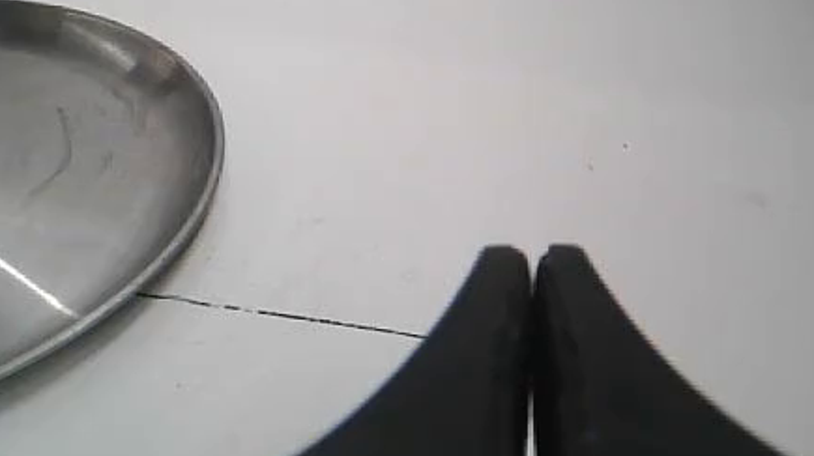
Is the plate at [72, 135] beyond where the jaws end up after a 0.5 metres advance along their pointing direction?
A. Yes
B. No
B.
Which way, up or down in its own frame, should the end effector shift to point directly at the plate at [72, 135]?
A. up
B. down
B.
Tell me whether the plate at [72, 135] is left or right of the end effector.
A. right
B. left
B.
